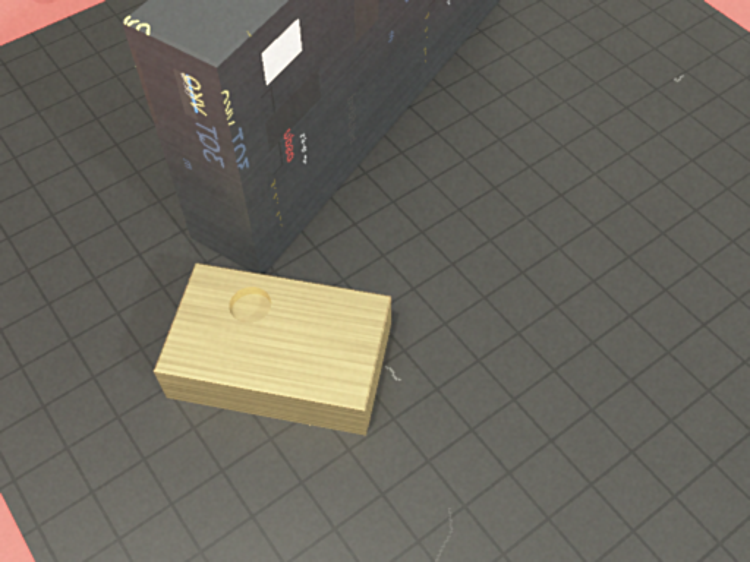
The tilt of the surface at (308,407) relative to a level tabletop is 89°.
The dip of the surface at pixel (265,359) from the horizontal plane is 0°.
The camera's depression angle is 57°.
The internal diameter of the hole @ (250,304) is 1.3 centimeters.
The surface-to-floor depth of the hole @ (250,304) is 0.4 centimeters.
